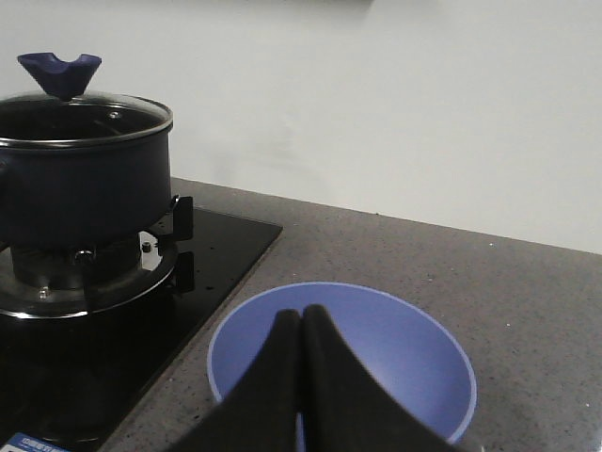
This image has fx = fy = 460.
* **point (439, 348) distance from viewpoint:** 28.8 cm
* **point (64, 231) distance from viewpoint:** 35.7 cm
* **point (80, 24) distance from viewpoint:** 66.1 cm
